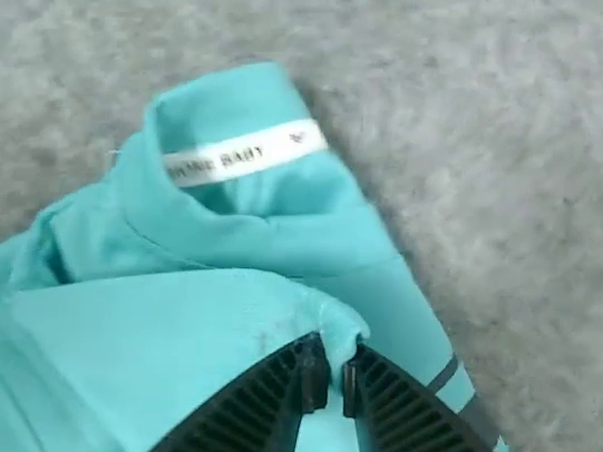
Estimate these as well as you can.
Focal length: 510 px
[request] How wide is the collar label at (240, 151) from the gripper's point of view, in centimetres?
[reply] Approximately 1.2 cm.
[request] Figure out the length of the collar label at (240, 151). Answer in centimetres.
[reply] Approximately 5.2 cm.
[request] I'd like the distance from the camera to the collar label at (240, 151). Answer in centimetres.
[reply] Approximately 15.6 cm.
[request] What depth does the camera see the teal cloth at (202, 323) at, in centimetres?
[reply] Approximately 15.4 cm.
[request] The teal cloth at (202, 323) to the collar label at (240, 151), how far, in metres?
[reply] Approximately 0.054 m.
